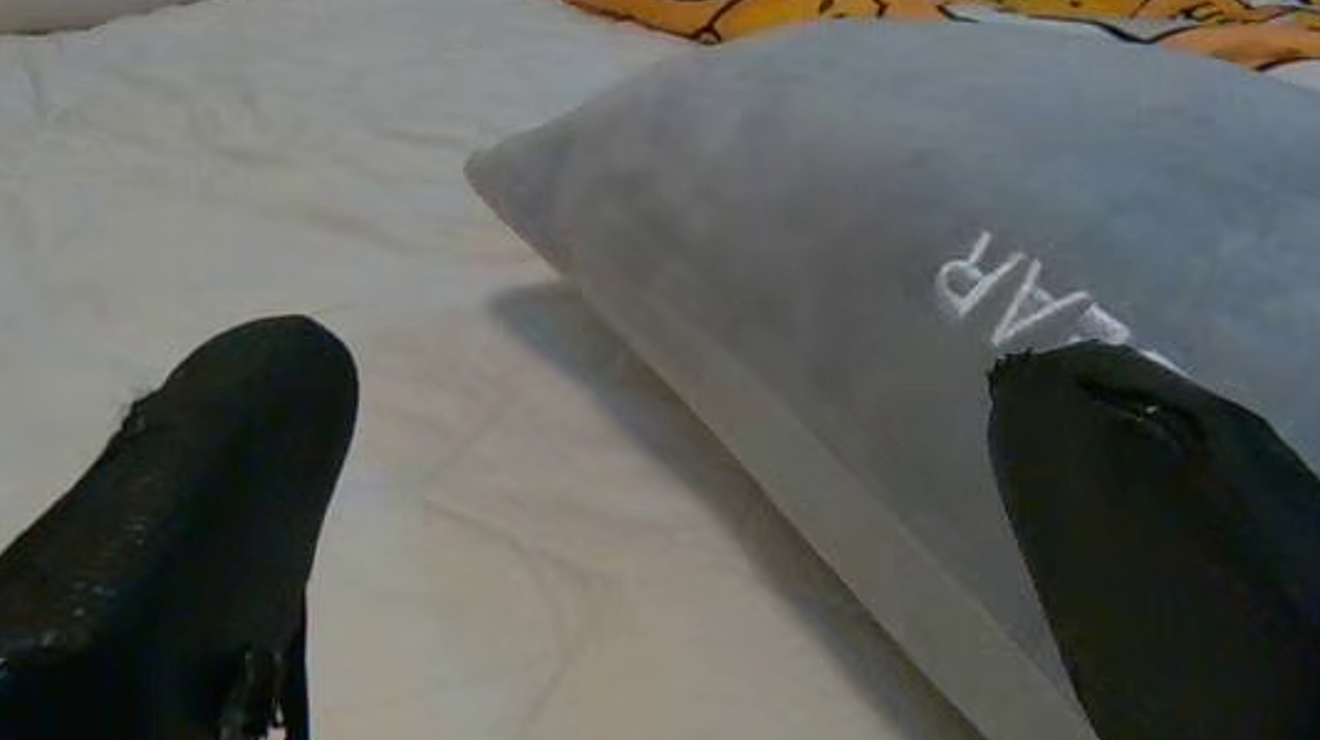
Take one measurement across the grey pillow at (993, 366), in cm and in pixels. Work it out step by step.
True size ≈ 19.2 cm
Opposite edges: (810, 535), (1298, 89)
Size in pixels = √((1298 - 810)² + (535 - 89)²) = 661 px
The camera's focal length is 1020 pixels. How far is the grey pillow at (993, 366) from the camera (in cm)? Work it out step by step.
Distance from the camera = focal length × true size / size in pixels = 1020 × 19.2 / 661 = 29.6 cm
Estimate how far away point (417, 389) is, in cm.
45.2
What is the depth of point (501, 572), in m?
0.360
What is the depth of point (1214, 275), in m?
0.230
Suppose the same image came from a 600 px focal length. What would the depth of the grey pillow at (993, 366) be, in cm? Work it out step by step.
Distance from the camera = focal length × true size / size in pixels = 600 × 19.2 / 661 = 17.4 cm
